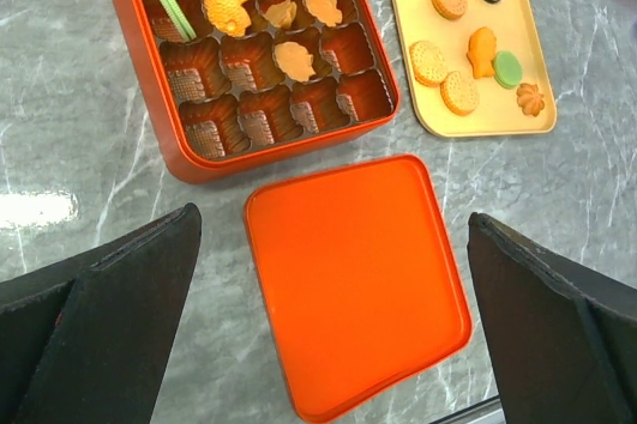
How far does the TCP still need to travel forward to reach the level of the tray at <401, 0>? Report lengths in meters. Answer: Around 0.370 m to go.
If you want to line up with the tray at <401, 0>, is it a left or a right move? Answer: Right, judging by the image.
